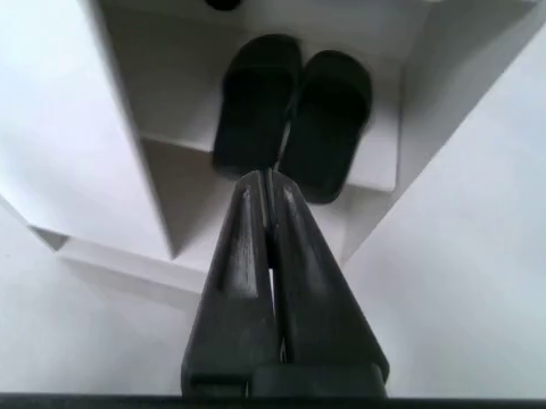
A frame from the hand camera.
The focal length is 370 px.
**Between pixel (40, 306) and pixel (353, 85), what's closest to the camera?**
Pixel (353, 85)

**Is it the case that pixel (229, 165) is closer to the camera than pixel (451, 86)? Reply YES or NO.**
NO

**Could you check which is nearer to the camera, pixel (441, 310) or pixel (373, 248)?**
Pixel (441, 310)

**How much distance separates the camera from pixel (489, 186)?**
10.7 in

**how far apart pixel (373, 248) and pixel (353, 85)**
7.8 in

